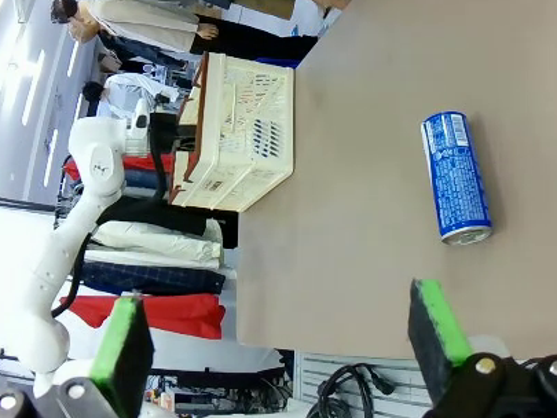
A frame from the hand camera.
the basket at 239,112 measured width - 7.8 inches.
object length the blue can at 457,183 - 5.5 inches.
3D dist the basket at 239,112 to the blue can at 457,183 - 24.4 inches.
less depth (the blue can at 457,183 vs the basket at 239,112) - The blue can.
